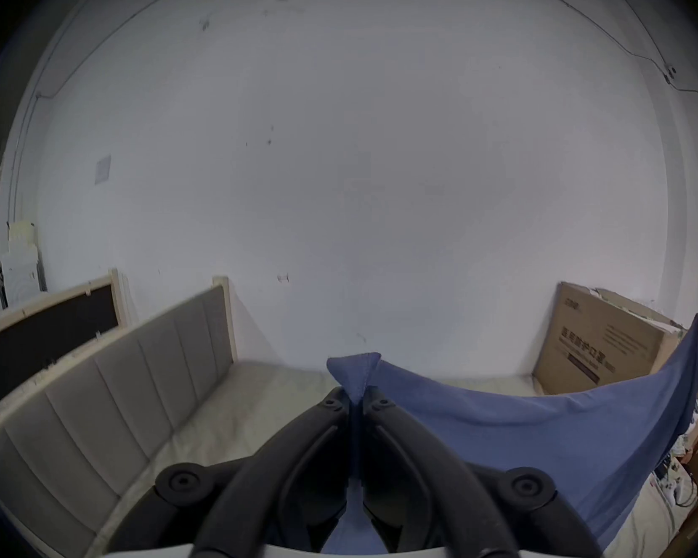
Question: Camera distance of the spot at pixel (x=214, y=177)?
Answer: 87 centimeters

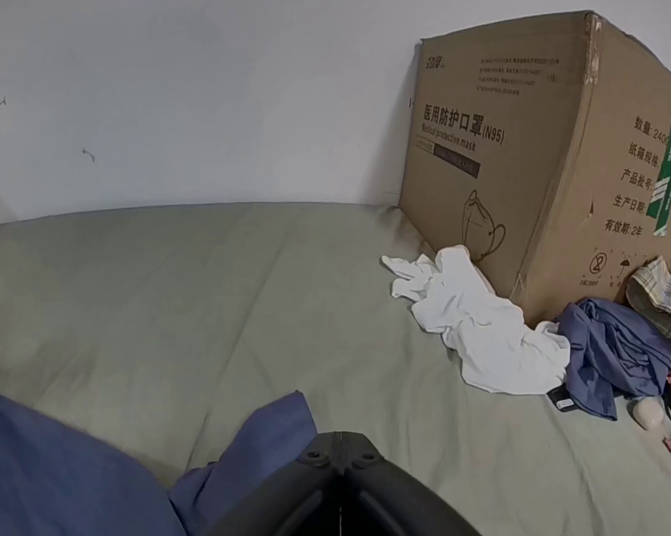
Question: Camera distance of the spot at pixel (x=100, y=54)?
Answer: 68 centimeters

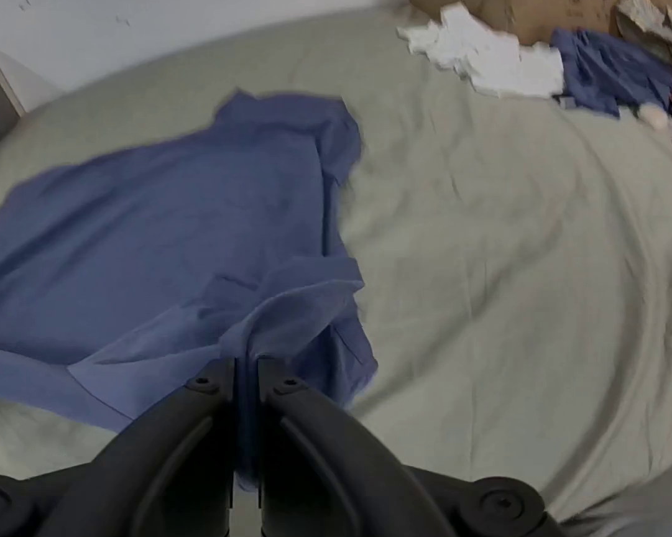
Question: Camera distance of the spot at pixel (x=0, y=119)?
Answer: 79 centimeters

